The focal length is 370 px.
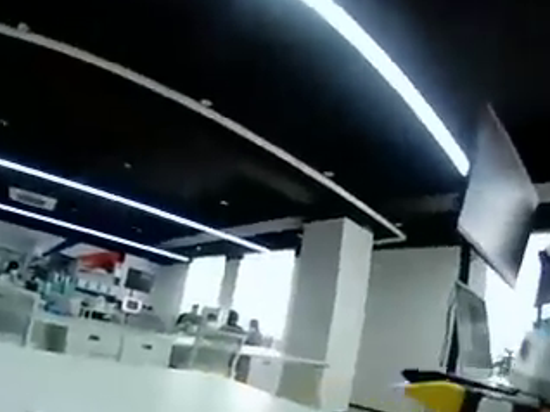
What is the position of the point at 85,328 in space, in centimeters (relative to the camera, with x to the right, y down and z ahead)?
(-130.9, 80.5, 217.2)

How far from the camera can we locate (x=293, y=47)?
2524mm

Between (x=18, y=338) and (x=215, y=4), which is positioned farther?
(x=215, y=4)

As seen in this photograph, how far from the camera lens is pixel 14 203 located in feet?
16.029

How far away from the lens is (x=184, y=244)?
18.505 feet

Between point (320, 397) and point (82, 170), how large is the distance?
4301 mm

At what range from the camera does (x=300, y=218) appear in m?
5.381

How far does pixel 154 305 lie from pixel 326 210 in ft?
9.505

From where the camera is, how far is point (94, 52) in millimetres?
2553

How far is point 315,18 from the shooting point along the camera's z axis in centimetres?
223.9

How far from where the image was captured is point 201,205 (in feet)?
17.285

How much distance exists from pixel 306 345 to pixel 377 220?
192.6 cm

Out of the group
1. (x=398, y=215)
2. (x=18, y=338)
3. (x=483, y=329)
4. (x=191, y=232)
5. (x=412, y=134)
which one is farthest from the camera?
(x=191, y=232)

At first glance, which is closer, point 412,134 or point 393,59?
point 393,59

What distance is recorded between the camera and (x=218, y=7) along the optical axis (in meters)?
2.223

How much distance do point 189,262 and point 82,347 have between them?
3515mm

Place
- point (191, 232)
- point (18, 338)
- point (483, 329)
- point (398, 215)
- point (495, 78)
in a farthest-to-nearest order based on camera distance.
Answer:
point (191, 232), point (398, 215), point (495, 78), point (18, 338), point (483, 329)

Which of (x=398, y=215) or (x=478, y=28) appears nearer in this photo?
(x=478, y=28)

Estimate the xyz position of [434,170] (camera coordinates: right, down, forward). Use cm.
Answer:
(170.6, -44.2, 364.4)

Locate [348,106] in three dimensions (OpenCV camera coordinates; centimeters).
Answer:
(63.8, -87.3, 303.8)

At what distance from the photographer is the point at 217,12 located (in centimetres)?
226.4

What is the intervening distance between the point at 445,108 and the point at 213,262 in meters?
4.209

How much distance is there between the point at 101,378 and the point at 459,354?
87.4 cm
